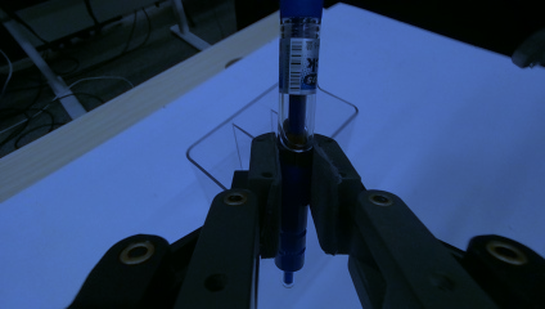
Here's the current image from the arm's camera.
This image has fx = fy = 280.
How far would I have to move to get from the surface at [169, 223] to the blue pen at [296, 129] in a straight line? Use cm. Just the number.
22
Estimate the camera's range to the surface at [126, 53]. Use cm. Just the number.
167
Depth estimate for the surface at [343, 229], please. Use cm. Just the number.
8
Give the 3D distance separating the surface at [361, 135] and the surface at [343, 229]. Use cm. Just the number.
26
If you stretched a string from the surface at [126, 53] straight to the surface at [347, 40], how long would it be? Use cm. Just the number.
164
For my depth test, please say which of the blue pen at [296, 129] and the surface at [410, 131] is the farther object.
surface at [410, 131]
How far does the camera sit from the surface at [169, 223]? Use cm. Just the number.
27
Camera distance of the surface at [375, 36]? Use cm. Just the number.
46
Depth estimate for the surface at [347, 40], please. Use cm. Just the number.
45
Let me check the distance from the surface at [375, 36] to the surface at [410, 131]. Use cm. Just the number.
21
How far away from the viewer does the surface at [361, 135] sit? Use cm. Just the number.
32
